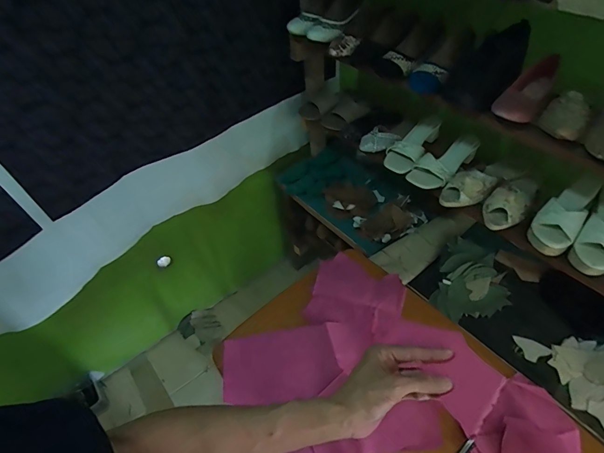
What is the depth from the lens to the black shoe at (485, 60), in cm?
73.4
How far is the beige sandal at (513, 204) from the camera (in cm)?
84.9
